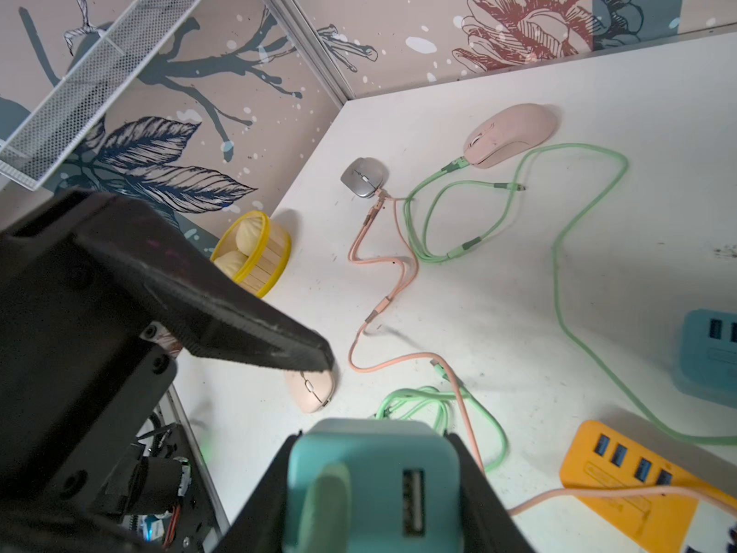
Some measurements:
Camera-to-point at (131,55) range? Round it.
50 centimeters

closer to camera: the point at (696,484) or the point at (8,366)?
the point at (8,366)

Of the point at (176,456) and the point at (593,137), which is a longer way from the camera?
the point at (176,456)

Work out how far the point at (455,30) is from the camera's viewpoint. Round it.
52 centimeters

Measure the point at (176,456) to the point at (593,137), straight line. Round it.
70 centimeters

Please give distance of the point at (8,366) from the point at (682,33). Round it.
62 centimeters

